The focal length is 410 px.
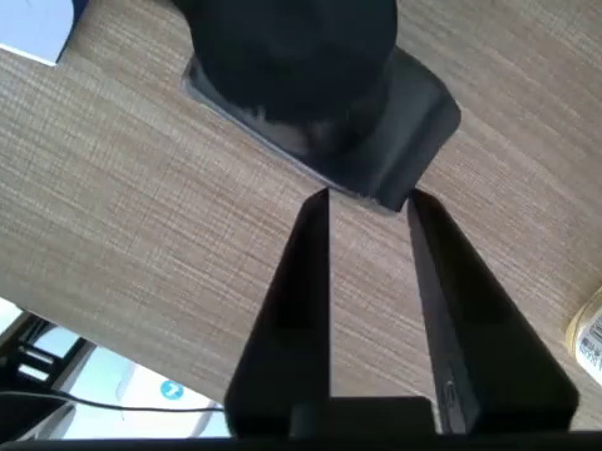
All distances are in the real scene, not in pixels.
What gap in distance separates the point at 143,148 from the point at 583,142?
0.213m

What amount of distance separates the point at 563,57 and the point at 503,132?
0.138 feet

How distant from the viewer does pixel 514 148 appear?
0.627 ft

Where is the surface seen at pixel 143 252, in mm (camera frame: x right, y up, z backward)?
(-80, -14, -218)

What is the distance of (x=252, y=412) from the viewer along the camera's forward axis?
0.066m

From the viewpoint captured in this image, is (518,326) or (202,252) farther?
(202,252)

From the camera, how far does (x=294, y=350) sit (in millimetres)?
77

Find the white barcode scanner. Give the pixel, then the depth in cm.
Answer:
[26, 25], 16.6 cm

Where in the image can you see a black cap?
(297, 63)

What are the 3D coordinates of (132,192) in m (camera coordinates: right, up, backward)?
(-0.083, 0.016, -0.211)

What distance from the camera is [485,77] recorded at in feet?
0.606

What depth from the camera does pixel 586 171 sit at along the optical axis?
0.626ft

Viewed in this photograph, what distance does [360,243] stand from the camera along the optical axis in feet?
0.685

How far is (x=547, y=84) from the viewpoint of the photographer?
0.183 m

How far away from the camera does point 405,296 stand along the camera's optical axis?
21.4cm

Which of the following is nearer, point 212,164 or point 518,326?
point 518,326

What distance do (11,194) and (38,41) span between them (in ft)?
0.266

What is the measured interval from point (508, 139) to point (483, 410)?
16.2 centimetres

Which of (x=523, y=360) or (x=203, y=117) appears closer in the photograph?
(x=523, y=360)
